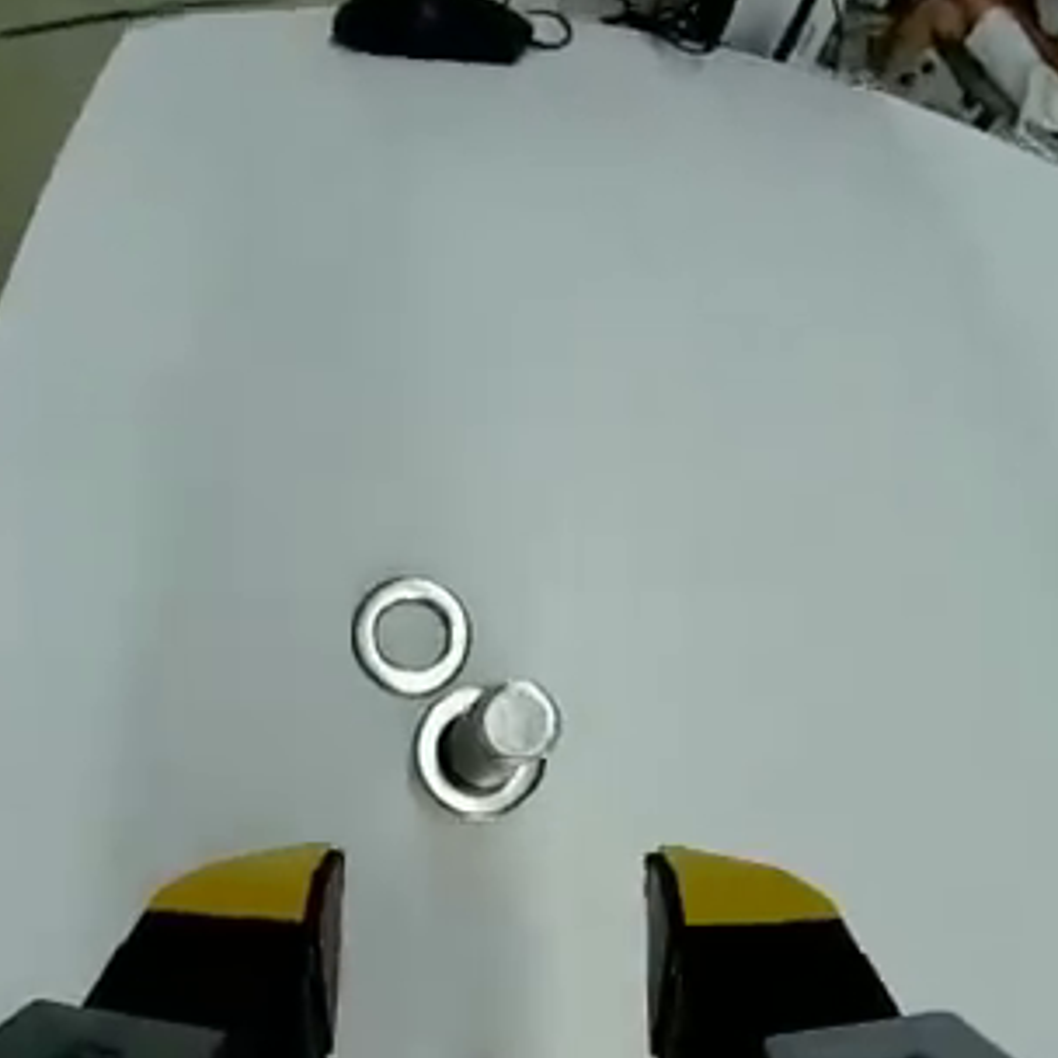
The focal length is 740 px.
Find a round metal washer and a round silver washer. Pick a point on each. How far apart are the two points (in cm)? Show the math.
Round metal washer: at (412, 589), depth ≈ 22.9 cm
Round silver washer: at (482, 805), depth ≈ 19.6 cm
Difference across the image ≈ 6.2 cm
Depth difference = 22.9 - 19.6 = 3.3 cm
Distance = sqrt(difference across the image^2 + depth difference^2) = sqrt(6.2^2 + 3.3^2) = 7.0 cm
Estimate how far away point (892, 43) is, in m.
1.539
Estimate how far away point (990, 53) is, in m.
1.288
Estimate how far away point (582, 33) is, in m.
0.396
